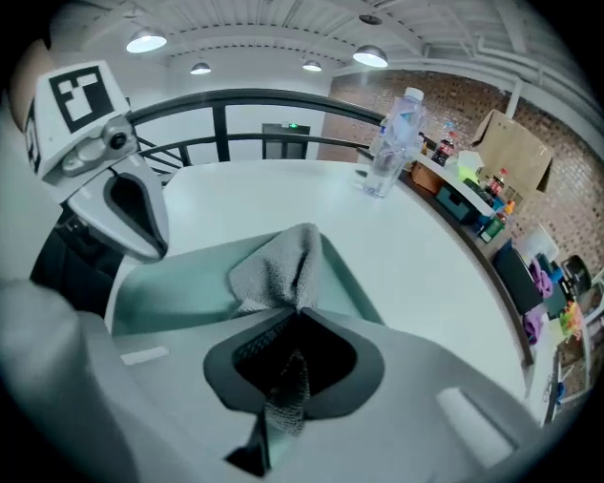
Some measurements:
[INFO] camera range to the point at column 328, row 290: 5 inches
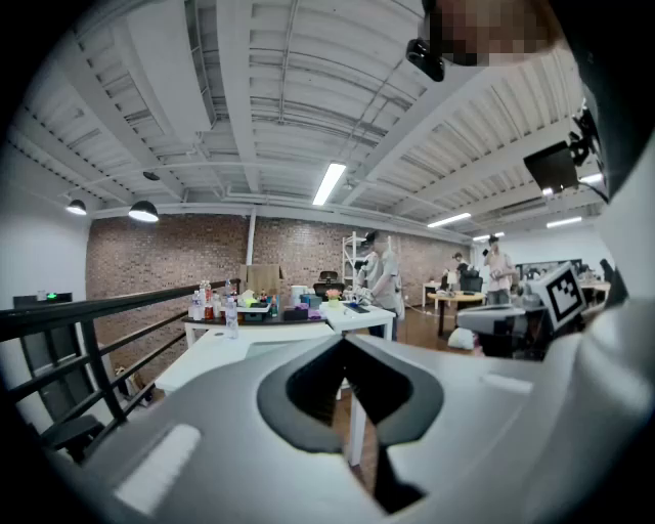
[INFO] camera range to the point at column 287, row 157: 82 inches
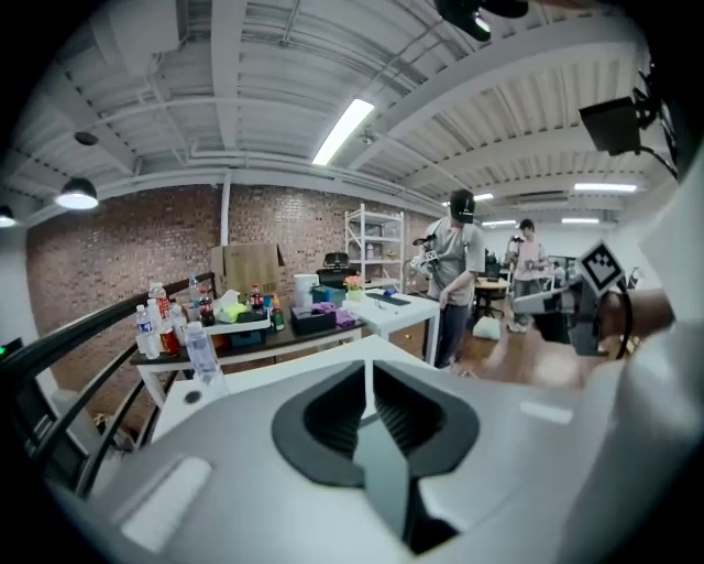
[INFO] camera range to the point at column 277, row 301: 31 inches
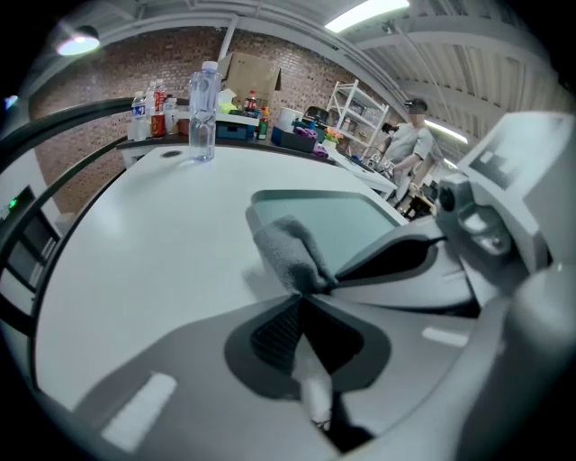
[INFO] camera range to the point at column 304, row 350: 4 inches
